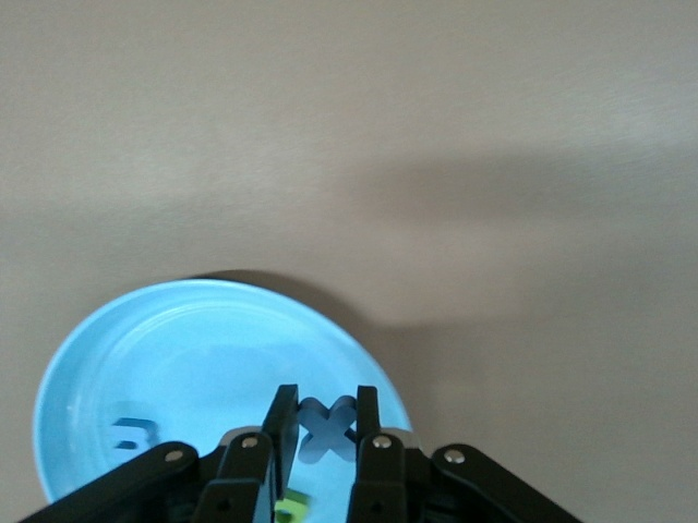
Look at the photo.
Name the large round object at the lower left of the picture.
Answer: It is a light blue plate.
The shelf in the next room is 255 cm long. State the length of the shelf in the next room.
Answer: The shelf in the next room is 255 cm long.
From the camera, how far is the sky blue plate at (165, 349) in cm?
Answer: I'd estimate 22.7cm.
what's the real distance the blue X-shaped letter at (328, 430) to the sky blue plate at (165, 349)
Give it in cm.
Answer: It comes to 12.0cm.
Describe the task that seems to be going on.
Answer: The gripper seems to be placing letter-shaped pieces on a plate or picking them up from it.
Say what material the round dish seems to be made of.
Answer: Smooth plastic
